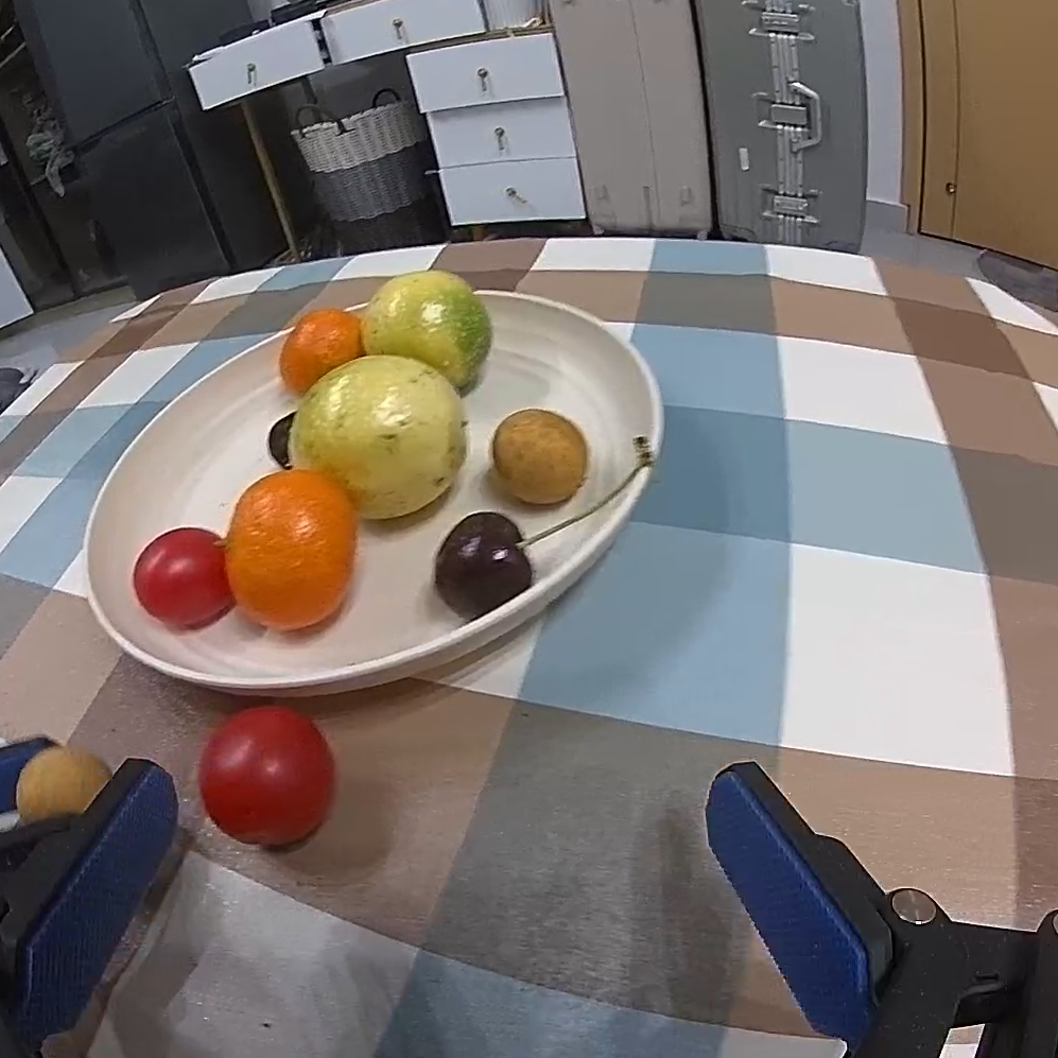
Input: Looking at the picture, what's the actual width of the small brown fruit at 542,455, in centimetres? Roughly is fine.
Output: Close to 3 centimetres.
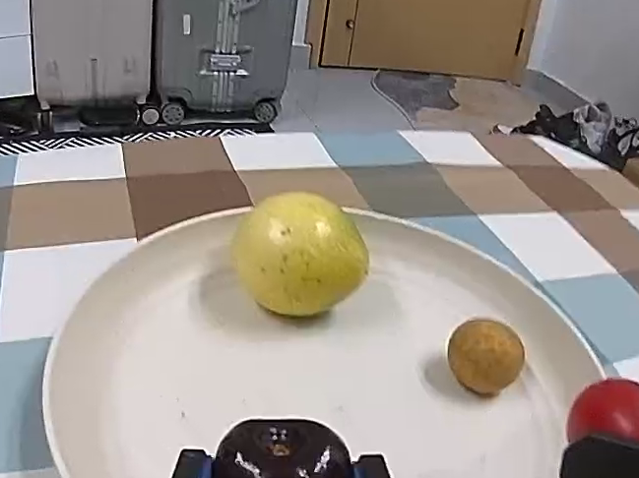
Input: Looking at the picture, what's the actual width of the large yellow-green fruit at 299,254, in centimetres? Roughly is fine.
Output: Close to 5 centimetres.
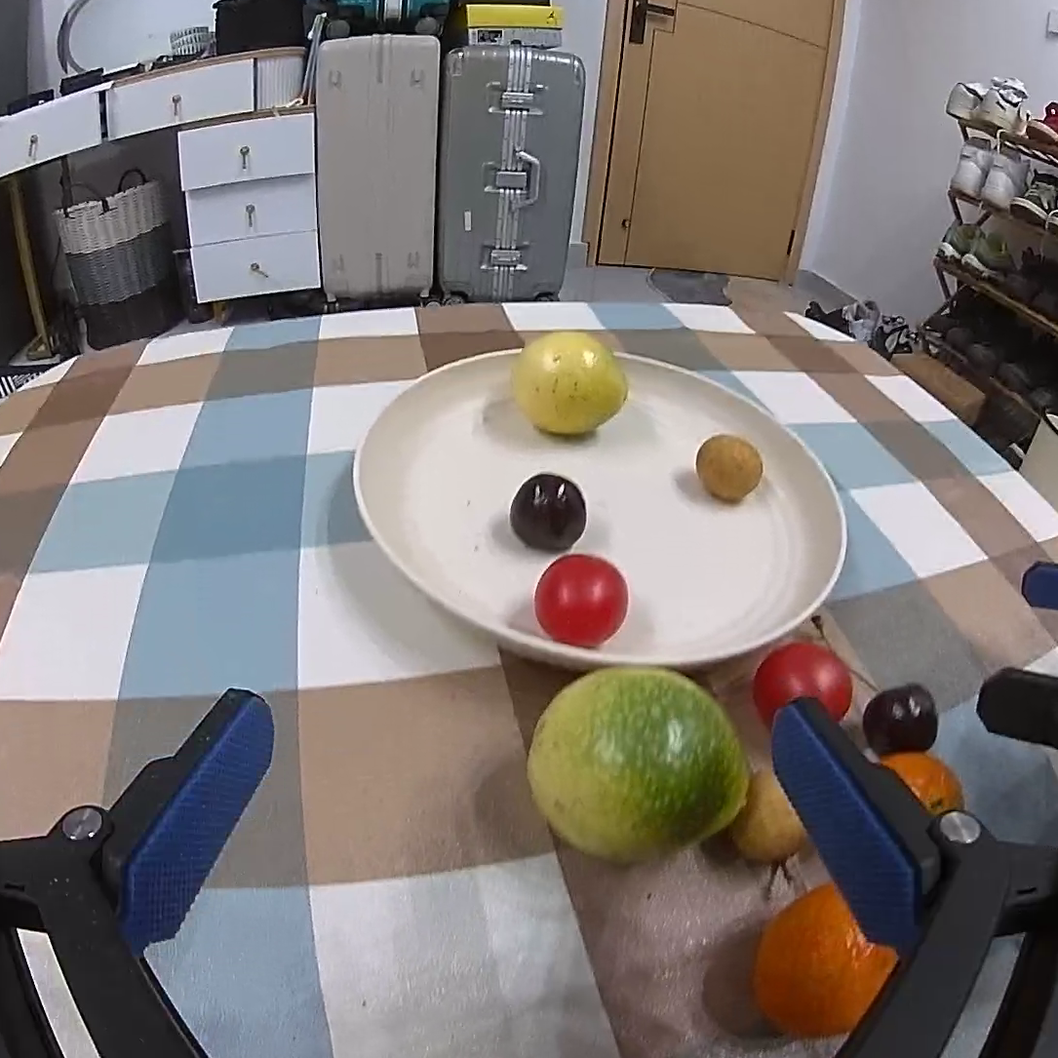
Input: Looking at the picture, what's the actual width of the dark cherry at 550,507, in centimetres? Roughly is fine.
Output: Close to 3 centimetres.
